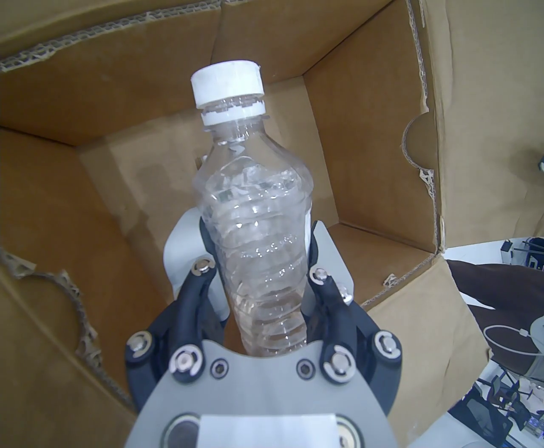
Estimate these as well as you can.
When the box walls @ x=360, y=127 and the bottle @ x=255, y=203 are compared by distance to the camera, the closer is the bottle.
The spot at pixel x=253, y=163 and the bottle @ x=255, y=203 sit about 0.018 metres from each other.
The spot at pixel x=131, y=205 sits 0.237 metres from the camera.
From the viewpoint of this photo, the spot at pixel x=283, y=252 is 0.101 metres away.
